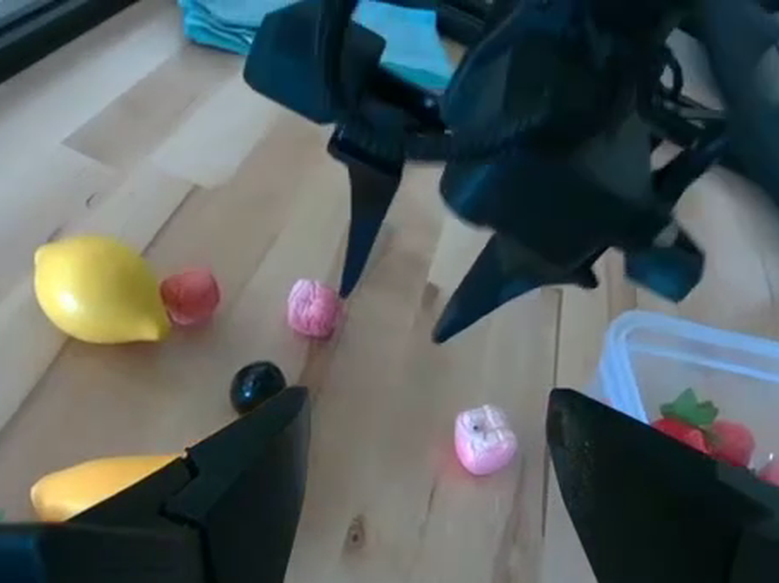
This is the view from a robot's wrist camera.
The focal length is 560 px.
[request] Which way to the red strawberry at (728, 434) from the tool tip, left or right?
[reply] right
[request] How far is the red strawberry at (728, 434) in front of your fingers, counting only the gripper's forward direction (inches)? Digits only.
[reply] 6.0
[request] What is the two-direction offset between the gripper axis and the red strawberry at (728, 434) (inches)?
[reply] right by 6.7, down by 4.0
